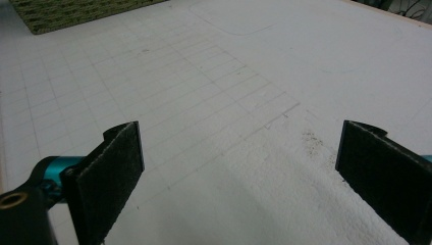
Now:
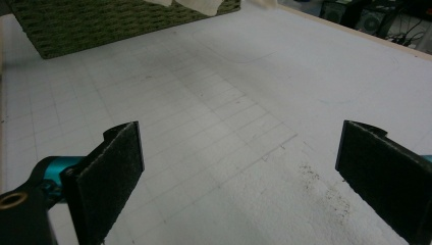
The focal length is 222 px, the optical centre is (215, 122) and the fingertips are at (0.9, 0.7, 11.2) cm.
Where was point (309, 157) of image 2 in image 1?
[312, 124]
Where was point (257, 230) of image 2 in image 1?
[262, 193]
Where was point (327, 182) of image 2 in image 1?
[331, 147]
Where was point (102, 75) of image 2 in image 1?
[97, 49]
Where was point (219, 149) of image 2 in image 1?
[221, 118]
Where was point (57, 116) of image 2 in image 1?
[52, 91]
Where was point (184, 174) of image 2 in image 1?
[187, 142]
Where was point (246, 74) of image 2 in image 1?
[246, 45]
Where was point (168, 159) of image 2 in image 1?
[169, 129]
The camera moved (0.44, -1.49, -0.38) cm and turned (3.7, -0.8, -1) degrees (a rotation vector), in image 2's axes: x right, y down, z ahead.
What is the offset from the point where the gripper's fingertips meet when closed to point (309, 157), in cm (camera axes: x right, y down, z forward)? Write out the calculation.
Same point in image 1: (312, 124)
Lens distortion: small
Without the rotation = (312, 124) rotated by (-3.7, 0.8, 1) degrees = (316, 140)
Shift in y = 140 - 157 = -17 px
Pixels from centre = 140 - 122 = 18 px
Depth = (focal length * move down - pixels from centre * move ahead) / shift = (222 * (-1.49) - 18 * (-0.38)) / (-17) = (-330.78 - (-6.84)) / (-17) = -323.94 / (-17) = 19.1 cm
Right of the camera = (x - centre x) * depth / focal length = (309 - 215) * 19.1 / 222 = 8.1 cm
Down from the camera = (y - centre y) * depth / focal length = (157 - 122) * 19.1 / 222 = 3.0 cm
From the fingertips = (right, down, depth) - fingertips = (8.1, 3.0, 19.1) - (0.9, 0.7, 11.2) = (7.2, 2.3, 7.9) cm
Would closing now pinch that exact spot? no
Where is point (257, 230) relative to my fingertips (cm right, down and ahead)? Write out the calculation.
Same point in image 1: (262, 193)
Lens distortion: small
Without the rotation = (262, 193) rotated by (-3.7, 0.8, 1) degrees = (265, 210)
Shift in y = 210 - 230 = -20 px
Pixels from centre = 210 - 122 = 88 px
Depth = (focal length * move down - pixels from centre * move ahead) / shift = (222 * (-1.49) - 88 * (-0.38)) / (-20) = (-330.78 - (-33.44)) / (-20) = -297.34 / (-20) = 14.9 cm
Right of the camera = (x - centre x) * depth / focal length = (257 - 215) * 14.9 / 222 = 2.8 cm
Down from the camera = (y - centre y) * depth / focal length = (230 - 122) * 14.9 / 222 = 7.2 cm
From the fingertips = (right, down, depth) - fingertips = (2.8, 7.2, 14.9) - (0.9, 0.7, 11.2) = (1.9, 6.5, 3.7) cm
Would closing now pinch that exact spot? no
